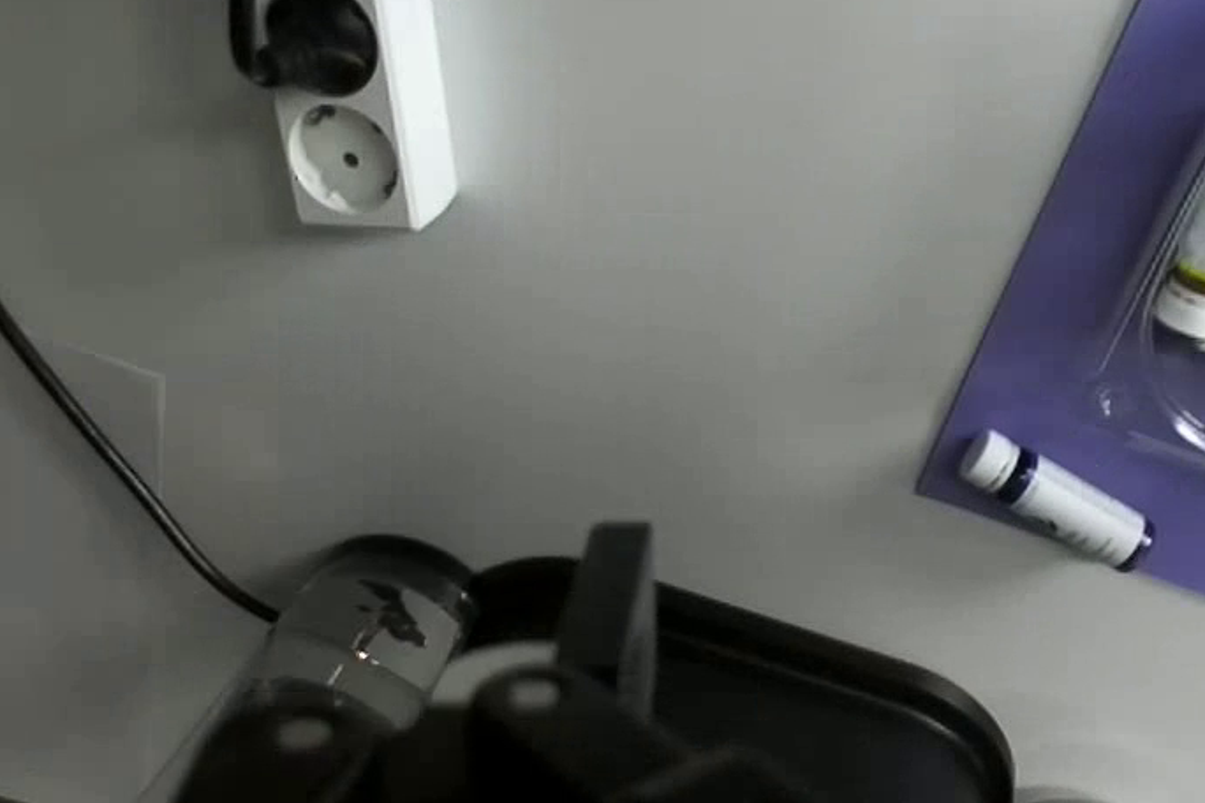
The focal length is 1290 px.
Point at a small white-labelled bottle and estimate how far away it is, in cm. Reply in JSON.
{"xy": [1059, 506], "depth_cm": 49.1}
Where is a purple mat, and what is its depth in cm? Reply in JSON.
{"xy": [1038, 337], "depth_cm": 48.3}
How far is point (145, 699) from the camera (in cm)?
68.6
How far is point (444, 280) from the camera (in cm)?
52.1
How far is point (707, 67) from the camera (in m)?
0.457
